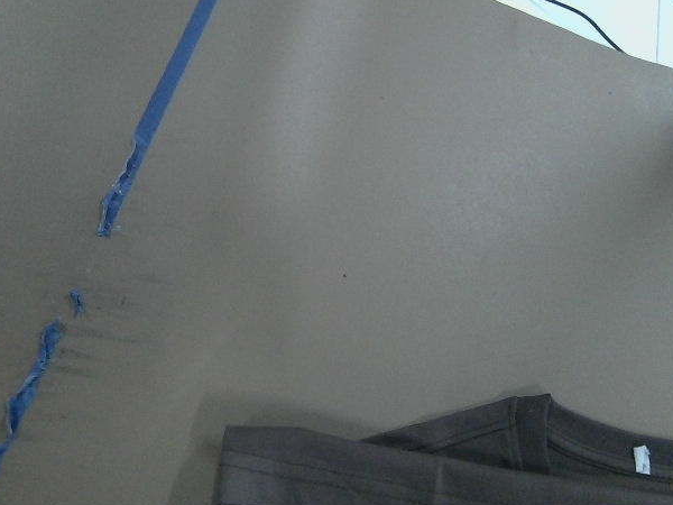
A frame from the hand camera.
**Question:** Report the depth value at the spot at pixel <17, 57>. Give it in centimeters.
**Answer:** 28.4 cm

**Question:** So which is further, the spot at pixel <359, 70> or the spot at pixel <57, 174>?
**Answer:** the spot at pixel <359, 70>

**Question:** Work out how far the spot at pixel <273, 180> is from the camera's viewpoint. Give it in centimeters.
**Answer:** 29.6 cm

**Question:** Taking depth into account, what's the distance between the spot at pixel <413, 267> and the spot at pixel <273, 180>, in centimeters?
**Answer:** 9.4 cm

